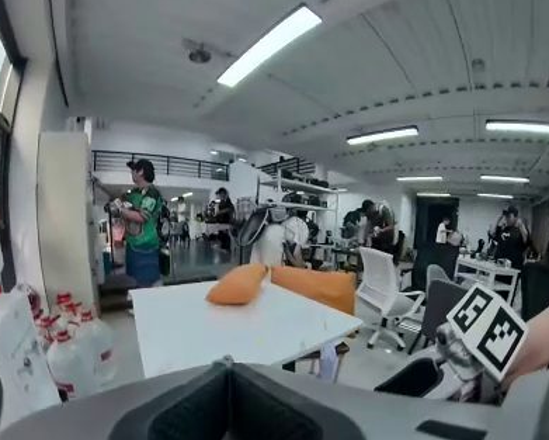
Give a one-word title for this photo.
Workspace

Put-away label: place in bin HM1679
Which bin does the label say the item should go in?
Bin HM1679

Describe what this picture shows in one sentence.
A wide-angle view of a busy indoor workspace with several people standing around, white furniture, ceiling lights and part of a gripper in the foreground.

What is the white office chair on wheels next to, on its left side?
A white table with orange cushions

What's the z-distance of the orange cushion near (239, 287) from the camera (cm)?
75.6

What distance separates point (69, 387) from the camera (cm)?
53.7

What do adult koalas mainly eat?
Adult koalas mainly eat eucalyptus leaves.

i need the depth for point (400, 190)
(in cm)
640.9

